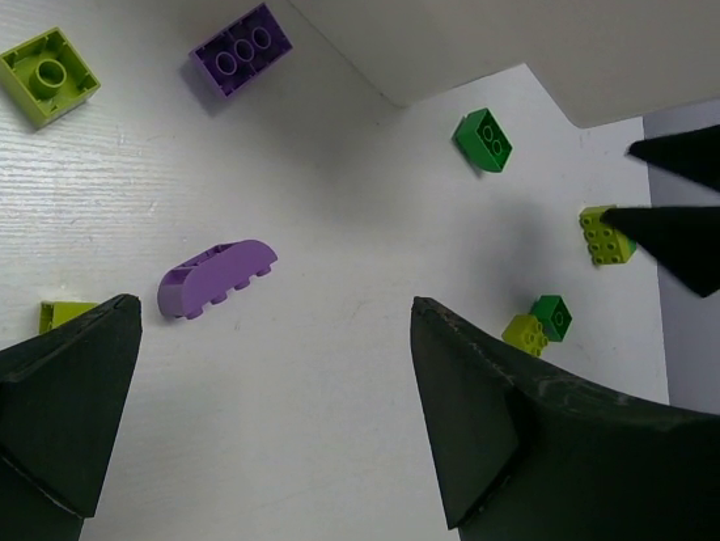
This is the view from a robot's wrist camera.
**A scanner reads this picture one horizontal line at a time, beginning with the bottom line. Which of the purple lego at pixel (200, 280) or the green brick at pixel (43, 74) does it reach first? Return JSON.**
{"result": "the purple lego"}

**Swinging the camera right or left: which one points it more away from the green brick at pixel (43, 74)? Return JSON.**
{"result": "right"}

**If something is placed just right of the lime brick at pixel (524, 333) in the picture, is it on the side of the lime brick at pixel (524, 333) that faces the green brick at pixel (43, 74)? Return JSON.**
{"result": "no"}

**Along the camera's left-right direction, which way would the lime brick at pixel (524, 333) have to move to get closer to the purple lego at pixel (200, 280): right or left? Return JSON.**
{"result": "left"}

